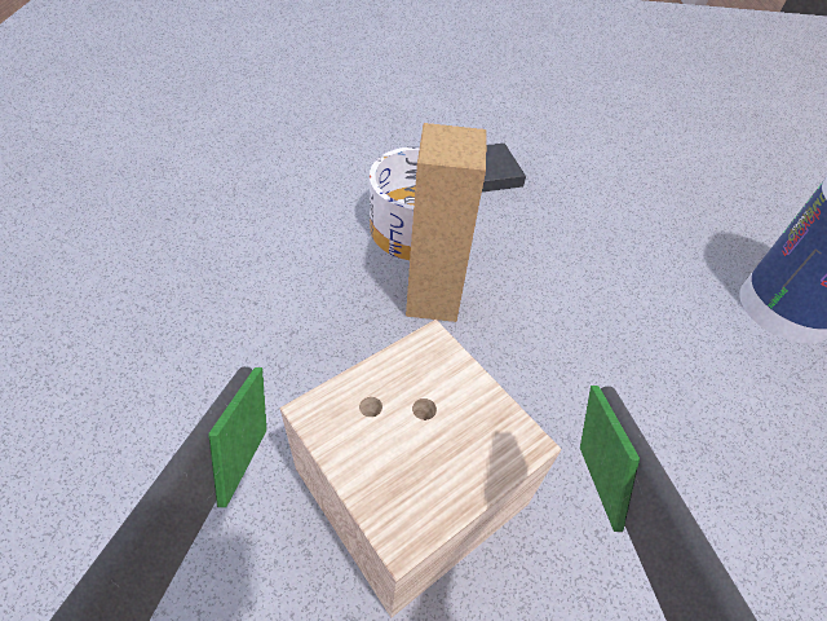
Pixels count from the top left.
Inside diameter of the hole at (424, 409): 0.4 in
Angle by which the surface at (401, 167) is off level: 90°
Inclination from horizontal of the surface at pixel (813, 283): 90°
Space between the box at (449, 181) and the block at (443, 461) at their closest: 1.9 in
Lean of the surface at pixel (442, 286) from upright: 0°
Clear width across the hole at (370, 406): 0.4 in
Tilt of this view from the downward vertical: 40°
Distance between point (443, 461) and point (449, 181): 5.0 in
